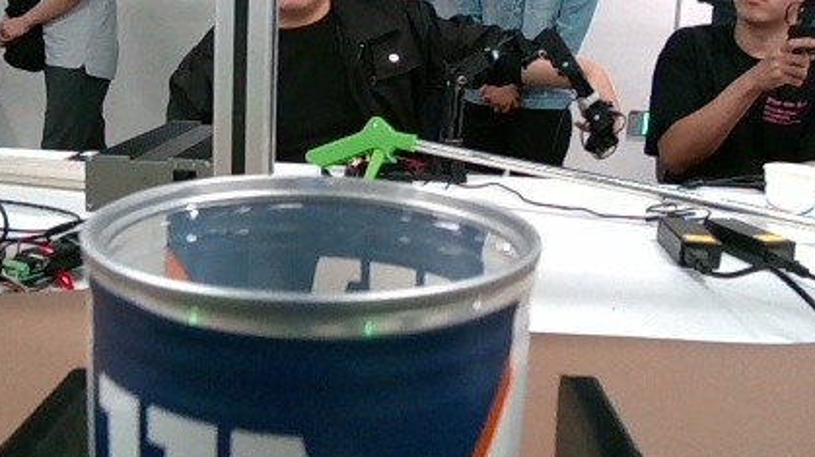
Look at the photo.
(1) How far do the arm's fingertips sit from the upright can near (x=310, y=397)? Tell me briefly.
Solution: The upright can near (x=310, y=397) is located 7.6 centimetres from the end effector's fingertips.
